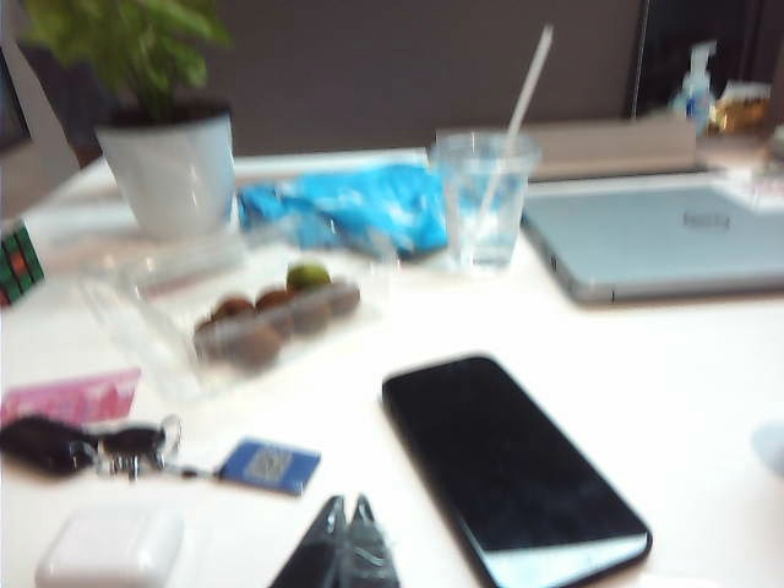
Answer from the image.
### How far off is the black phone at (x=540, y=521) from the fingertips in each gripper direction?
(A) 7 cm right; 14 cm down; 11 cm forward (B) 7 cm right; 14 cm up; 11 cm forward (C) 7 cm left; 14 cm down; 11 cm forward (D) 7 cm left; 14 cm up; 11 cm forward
A

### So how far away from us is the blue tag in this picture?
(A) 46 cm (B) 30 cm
B

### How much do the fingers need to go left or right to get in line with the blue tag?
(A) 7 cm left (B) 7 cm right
A

